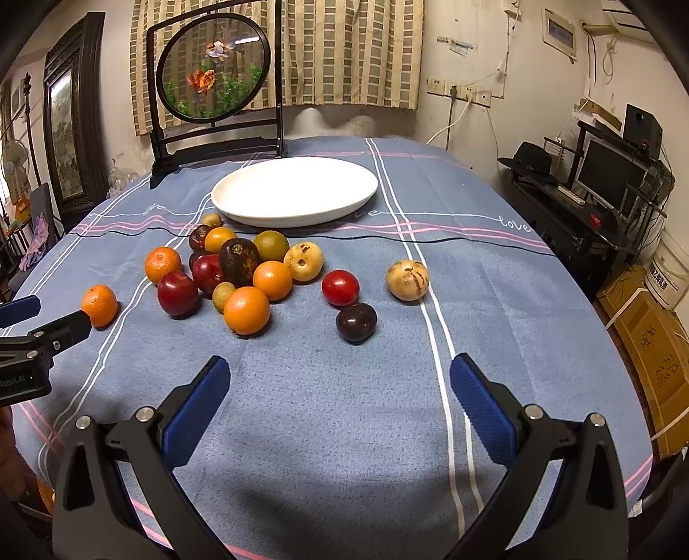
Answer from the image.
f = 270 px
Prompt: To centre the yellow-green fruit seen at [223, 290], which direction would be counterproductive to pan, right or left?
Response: right

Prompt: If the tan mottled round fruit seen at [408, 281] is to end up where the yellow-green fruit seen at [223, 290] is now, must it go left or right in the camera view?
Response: left

